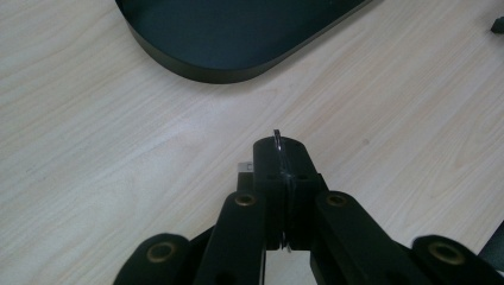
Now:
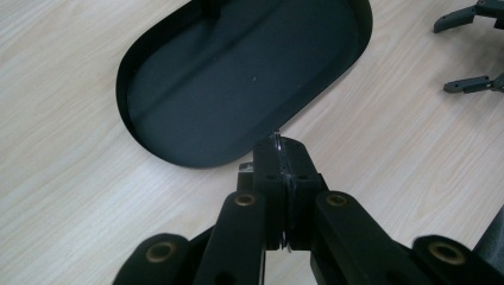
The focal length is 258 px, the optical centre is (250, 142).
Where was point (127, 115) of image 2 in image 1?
[121, 6]
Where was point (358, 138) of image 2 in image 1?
[394, 71]
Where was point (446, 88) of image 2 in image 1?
[495, 27]
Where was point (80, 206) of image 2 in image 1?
[50, 110]
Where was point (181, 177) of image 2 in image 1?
[184, 90]
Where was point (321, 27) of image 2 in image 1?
out of view
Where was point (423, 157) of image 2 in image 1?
[464, 102]
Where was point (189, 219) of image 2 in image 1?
[191, 141]
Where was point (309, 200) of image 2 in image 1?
on the gripper
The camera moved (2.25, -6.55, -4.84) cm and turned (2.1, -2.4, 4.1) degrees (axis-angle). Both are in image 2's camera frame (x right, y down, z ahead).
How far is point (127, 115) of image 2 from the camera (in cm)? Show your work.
Same point in image 1: (121, 6)
Lens distortion: small
With the camera's turn undone = (121, 6) rotated by (-2.1, 2.4, -4.1) degrees = (128, 29)
Disparity in y = 29 - 115 = -86 px
Pixels from centre = 29 - 142 = -113 px
Depth = (focal length * move down - pixels from centre * move ahead) / disparity = (258 * (-6.55) - (-113) * (-4.84)) / (-86) = (-1689.9 - 546.92) / (-86) = -2236.82 / (-86) = 26.0 cm
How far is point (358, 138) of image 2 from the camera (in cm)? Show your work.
Same point in image 1: (394, 71)
Lens distortion: small
With the camera's turn undone = (394, 71) rotated by (-2.1, 2.4, -4.1) degrees = (402, 69)
Disparity in y = 69 - 138 = -69 px
Pixels from centre = 69 - 142 = -73 px
Depth = (focal length * move down - pixels from centre * move ahead) / disparity = (258 * (-6.55) - (-73) * (-4.84)) / (-69) = (-1689.9 - 353.32) / (-69) = -2043.22 / (-69) = 29.6 cm
